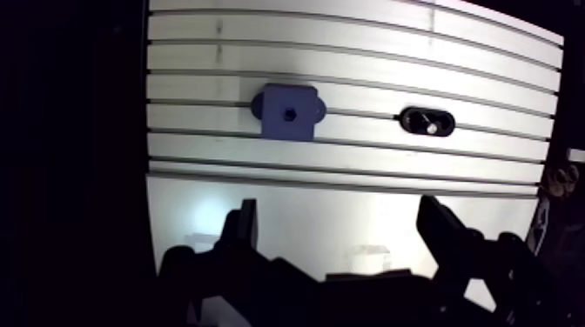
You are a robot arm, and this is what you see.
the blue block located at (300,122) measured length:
4.6in
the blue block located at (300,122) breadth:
3.1in
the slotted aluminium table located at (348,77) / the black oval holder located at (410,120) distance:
4.9in
